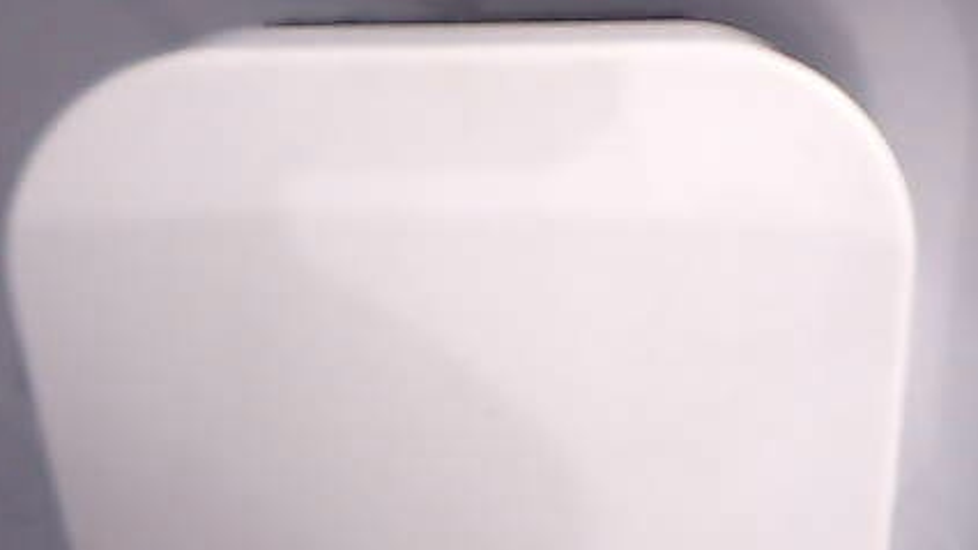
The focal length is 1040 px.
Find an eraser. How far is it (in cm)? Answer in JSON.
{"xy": [475, 468], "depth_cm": 7.7}
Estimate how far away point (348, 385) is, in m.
0.075
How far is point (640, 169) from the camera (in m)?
0.071
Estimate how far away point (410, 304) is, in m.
0.073
